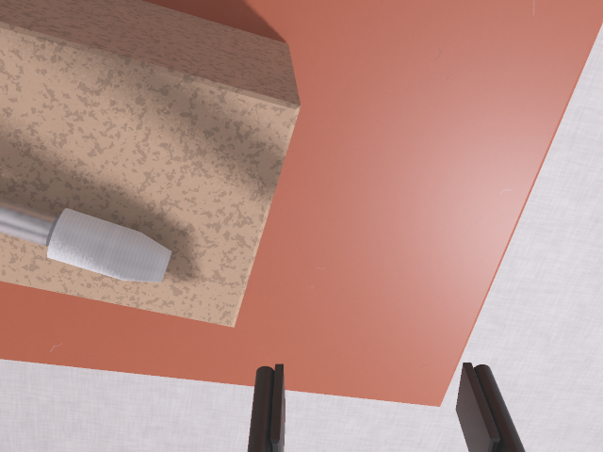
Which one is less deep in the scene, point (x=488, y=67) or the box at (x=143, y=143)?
box at (x=143, y=143)
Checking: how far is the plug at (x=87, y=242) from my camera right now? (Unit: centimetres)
10.4
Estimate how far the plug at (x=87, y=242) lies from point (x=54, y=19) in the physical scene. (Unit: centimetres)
4.4
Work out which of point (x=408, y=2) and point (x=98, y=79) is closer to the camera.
point (x=98, y=79)
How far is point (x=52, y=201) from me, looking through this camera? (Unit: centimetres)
11.0
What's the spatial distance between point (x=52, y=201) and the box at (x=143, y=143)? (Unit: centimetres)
2.3
